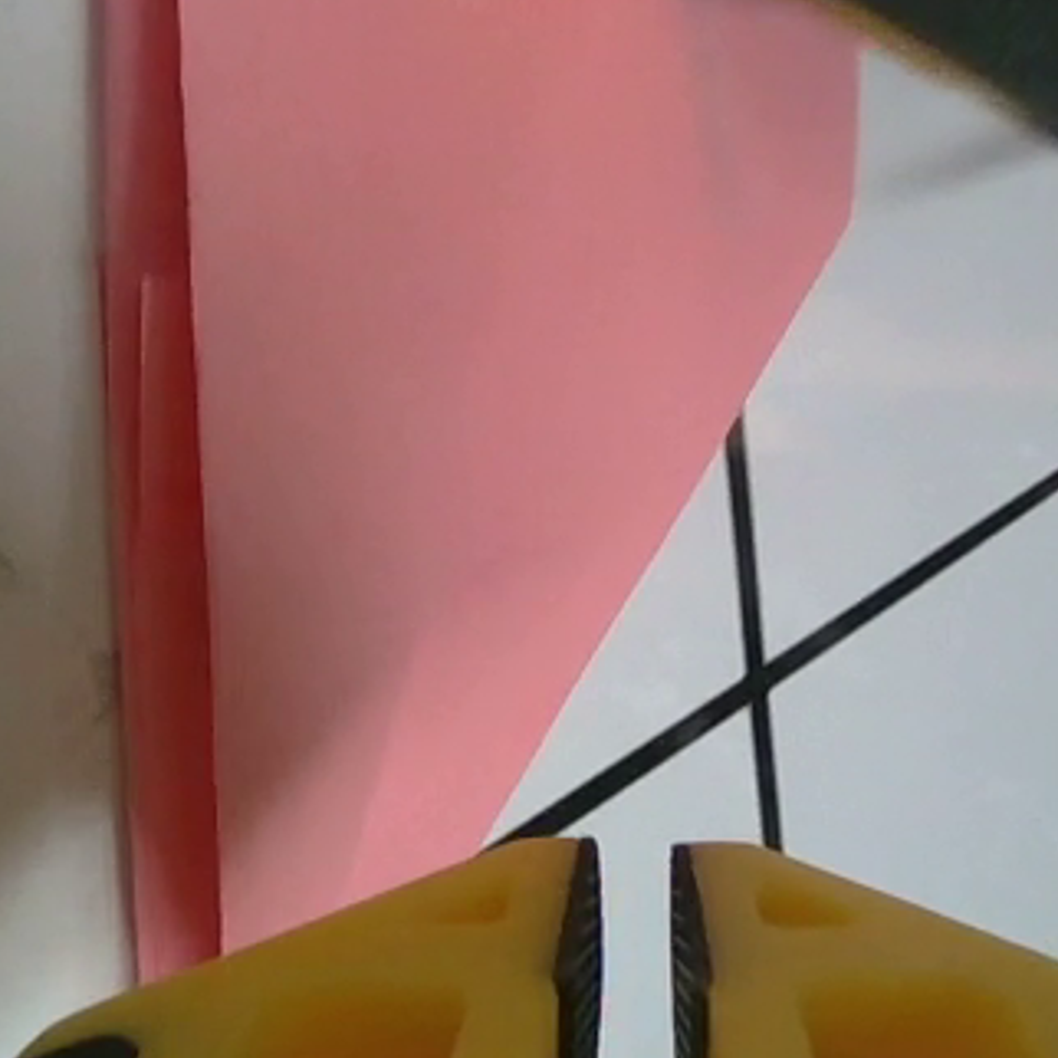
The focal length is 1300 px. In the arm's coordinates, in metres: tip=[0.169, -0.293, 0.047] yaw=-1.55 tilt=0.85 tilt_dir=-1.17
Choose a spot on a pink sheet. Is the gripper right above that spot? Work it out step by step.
Pink sheet: pixel (510, 156)
Spot straight below the gripper: (343, 750)
Gap right in the picture: about 0.020 m
Gap up in the picture: about 0.054 m
Picture right, in the arm's axes = (cos(yaw), sin(yaw)) = (cos(-1.55), sin(-1.55)) = (0.021, -1.000)
Picture up, in the arm's axes = (-sin(yaw), cos(yaw)) = (1.000, 0.021)
Move = gap right * picture right + gap up * picture up = 0.020 * (0.021, -1.000) + 0.054 * (1.000, 0.021) = (0.054, -0.019) m
Goal = tip + move = (0.169, -0.293) + (0.054, -0.019) = (0.223, -0.312) m
Distance to move = sqrt(0.054^2 + (-0.019)^2) = 0.057 m
Lined up (within 0.02 m)? 0.057 >= 0.02, so no
